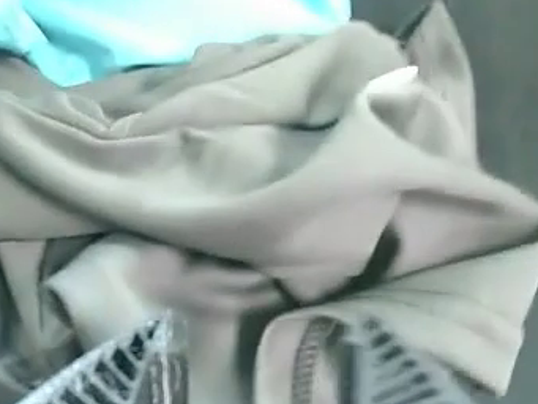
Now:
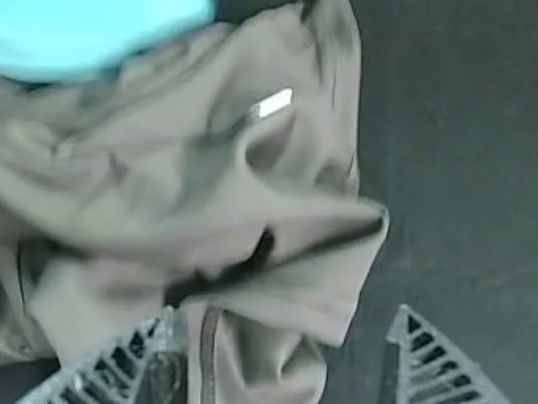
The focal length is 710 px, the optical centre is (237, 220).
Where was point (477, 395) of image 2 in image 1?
on the gripper
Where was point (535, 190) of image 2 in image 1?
out of view
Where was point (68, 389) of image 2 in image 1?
on the gripper
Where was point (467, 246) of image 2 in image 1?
out of view
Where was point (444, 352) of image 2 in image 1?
on the gripper
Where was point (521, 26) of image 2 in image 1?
out of view
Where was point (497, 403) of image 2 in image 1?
on the gripper
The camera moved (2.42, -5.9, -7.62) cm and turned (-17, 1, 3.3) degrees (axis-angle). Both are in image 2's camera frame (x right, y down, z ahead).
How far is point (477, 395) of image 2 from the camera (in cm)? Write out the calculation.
In image 1: it moves with the camera, so can't triangulate
Depth ≈ 10.6 cm
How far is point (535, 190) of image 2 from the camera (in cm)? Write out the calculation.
In image 1: out of view, so can't triangulate
Depth ≈ 31.7 cm
